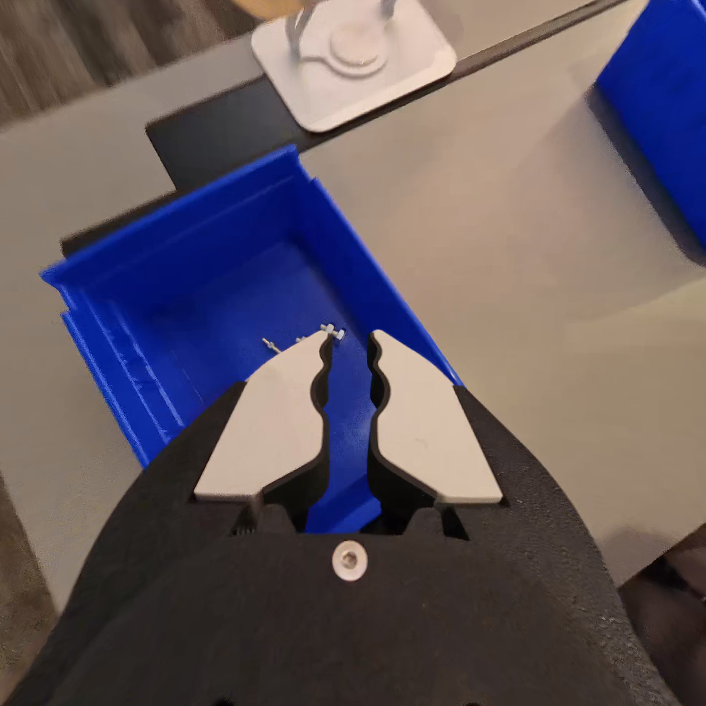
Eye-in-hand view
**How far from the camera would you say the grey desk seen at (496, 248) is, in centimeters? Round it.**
~35 centimeters

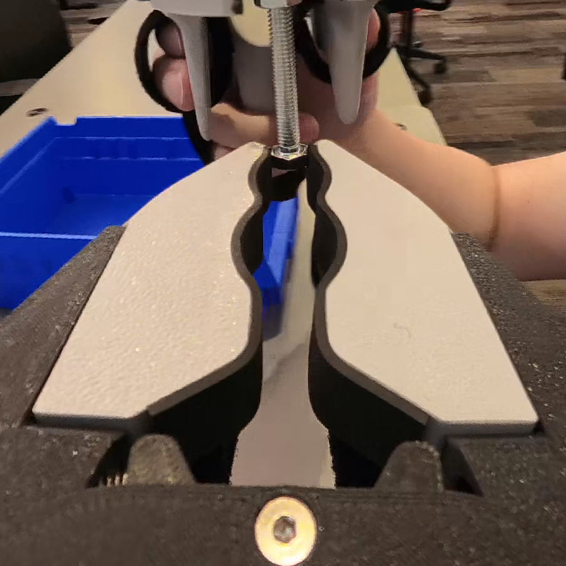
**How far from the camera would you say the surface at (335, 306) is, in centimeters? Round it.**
~8 centimeters

